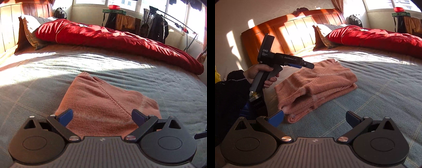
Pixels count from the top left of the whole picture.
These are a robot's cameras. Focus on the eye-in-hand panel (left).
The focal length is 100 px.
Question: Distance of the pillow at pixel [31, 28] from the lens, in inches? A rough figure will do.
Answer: About 20in.

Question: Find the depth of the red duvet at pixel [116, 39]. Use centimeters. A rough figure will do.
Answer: About 61cm.

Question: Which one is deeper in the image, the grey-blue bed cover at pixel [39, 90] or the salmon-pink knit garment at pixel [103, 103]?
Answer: The grey-blue bed cover.

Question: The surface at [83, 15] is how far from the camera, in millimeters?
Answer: About 1786mm.

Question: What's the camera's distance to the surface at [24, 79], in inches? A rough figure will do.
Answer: About 11in.

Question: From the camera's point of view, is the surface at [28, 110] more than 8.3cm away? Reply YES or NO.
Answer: YES.

